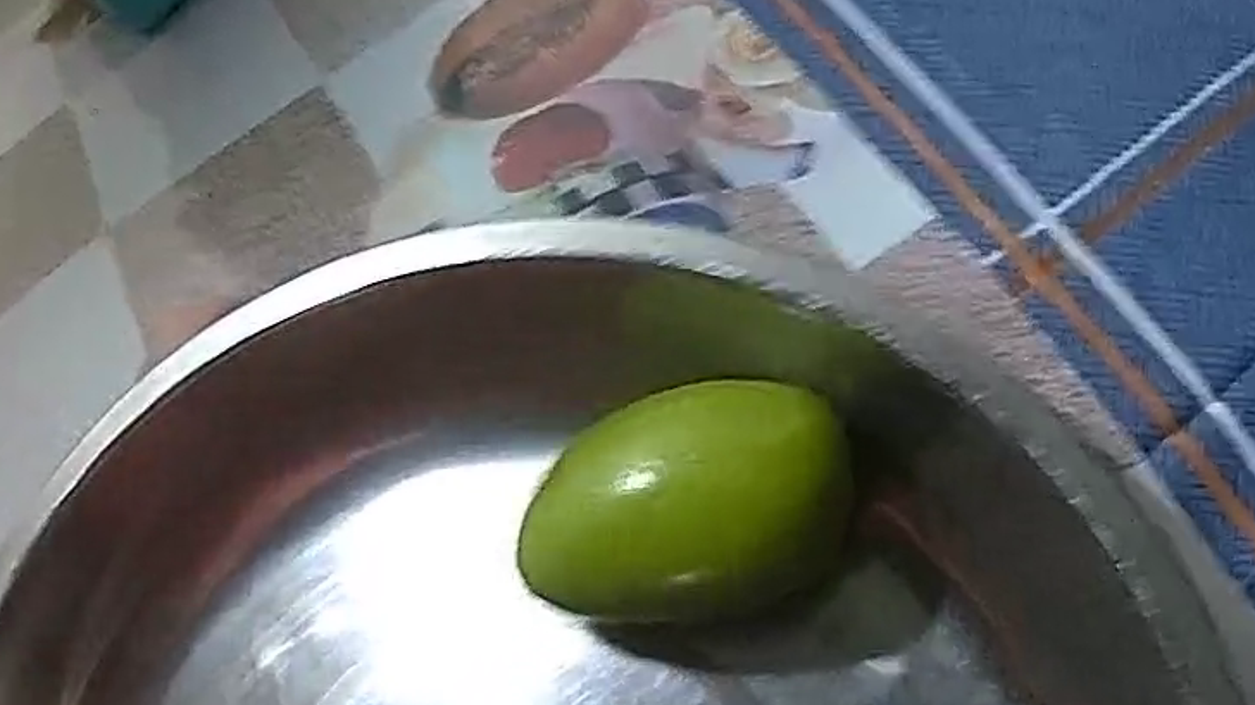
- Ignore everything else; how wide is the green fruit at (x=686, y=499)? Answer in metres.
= 0.054
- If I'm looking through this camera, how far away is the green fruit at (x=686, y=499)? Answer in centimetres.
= 16.3
